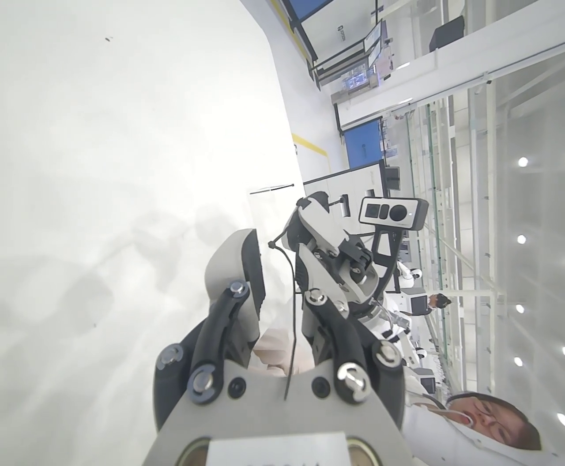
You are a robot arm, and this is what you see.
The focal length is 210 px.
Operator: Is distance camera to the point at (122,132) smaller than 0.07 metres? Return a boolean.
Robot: false
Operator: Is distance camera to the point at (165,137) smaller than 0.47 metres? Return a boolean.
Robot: true
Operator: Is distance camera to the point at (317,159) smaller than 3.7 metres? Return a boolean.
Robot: true
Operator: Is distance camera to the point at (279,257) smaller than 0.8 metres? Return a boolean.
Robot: true
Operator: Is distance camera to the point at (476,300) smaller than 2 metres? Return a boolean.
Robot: false
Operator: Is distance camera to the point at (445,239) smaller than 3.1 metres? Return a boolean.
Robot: false
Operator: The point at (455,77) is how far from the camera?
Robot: 2.61 metres
